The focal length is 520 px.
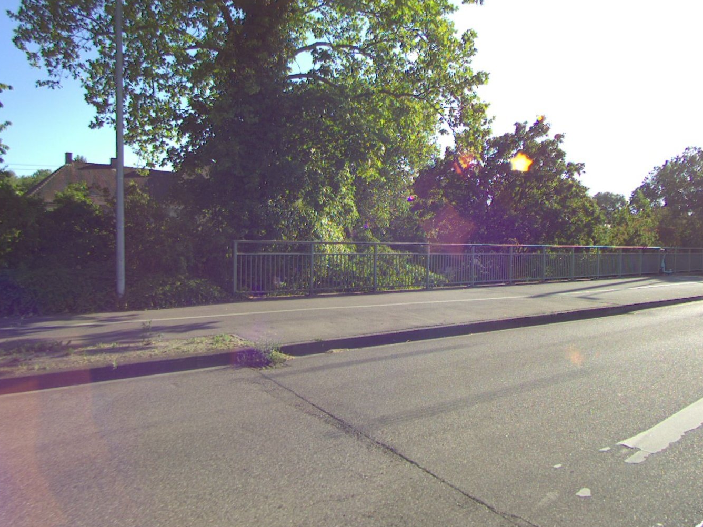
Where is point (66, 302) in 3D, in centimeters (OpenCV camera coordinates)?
(-537, 70, 947)

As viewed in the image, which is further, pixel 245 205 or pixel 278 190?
pixel 278 190

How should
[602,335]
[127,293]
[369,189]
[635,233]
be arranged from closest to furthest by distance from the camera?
[602,335] < [127,293] < [635,233] < [369,189]

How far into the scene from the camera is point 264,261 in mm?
12939

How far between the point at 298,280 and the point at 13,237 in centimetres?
639

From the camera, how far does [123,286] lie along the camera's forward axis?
33.4 ft

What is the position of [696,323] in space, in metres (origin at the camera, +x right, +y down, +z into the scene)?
(6.71, 1.13, 10.75)

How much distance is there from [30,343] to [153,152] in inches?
382

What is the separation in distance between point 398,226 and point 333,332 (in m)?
35.9

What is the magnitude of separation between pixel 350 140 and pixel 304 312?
538 cm

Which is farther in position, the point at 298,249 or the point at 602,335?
the point at 298,249

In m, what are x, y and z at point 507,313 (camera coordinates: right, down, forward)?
(3.12, 0.96, 10.79)

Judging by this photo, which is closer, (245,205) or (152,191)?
(245,205)

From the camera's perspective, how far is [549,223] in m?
30.7

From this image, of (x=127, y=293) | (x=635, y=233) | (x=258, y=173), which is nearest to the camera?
(x=127, y=293)

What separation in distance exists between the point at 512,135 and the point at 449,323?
27215 mm

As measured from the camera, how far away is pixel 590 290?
51.2ft

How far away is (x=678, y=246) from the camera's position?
2794cm

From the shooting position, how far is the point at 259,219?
42.6 ft

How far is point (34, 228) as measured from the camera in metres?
10.3

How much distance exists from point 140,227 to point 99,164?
4773 centimetres

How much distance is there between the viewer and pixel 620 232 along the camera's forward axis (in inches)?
1222

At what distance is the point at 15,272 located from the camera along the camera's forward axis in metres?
9.31
